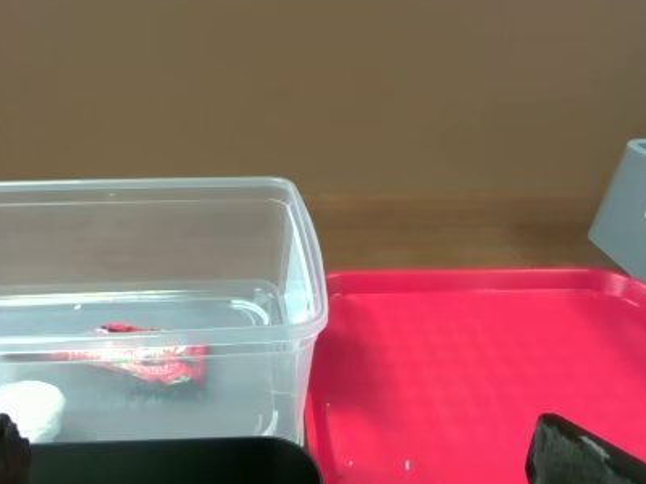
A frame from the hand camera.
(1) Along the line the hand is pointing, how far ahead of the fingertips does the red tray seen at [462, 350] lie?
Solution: 23.9 centimeters
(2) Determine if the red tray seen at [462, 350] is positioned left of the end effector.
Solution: no
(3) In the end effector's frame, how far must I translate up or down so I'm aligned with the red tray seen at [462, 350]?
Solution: down 15.6 centimeters
